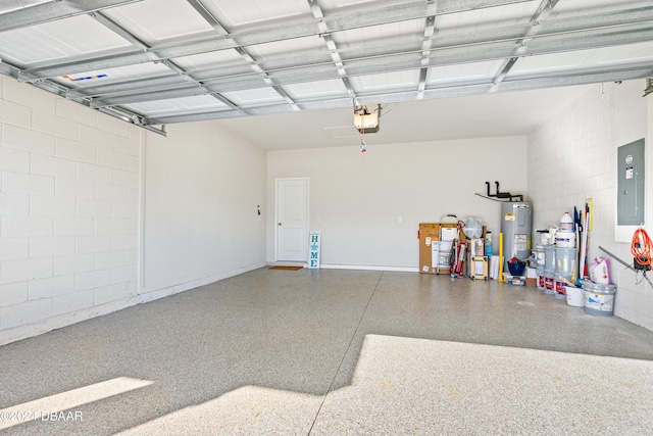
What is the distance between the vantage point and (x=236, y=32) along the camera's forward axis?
2059 millimetres

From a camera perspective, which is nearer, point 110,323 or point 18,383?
point 18,383

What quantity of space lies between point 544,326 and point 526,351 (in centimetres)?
90

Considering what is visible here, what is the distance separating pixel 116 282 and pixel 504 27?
4.63 metres

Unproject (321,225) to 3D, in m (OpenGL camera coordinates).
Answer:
(-0.11, -0.17, -7.45)

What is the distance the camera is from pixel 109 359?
7.84 ft

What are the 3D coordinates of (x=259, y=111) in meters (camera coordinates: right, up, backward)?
(-0.75, 1.20, -3.44)

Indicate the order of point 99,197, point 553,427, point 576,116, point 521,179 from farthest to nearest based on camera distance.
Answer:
point 521,179 → point 576,116 → point 99,197 → point 553,427

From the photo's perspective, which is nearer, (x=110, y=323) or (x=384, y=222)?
(x=110, y=323)

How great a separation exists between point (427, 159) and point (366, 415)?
602 centimetres

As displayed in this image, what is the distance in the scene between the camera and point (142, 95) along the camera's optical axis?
3.02m

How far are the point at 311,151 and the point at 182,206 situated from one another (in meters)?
3.62

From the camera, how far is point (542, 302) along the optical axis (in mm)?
4188

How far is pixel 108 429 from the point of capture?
5.18ft

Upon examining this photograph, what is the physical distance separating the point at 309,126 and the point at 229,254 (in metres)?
2.96

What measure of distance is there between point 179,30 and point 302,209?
565 centimetres

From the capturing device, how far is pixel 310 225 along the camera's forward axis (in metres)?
7.53

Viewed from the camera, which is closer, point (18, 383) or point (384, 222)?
point (18, 383)

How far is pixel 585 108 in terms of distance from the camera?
4191mm

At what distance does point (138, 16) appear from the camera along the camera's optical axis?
6.30ft

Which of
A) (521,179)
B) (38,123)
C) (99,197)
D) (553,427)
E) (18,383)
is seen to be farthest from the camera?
(521,179)

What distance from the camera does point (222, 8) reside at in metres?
1.86

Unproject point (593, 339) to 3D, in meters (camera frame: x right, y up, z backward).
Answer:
(2.47, -1.13, -2.82)
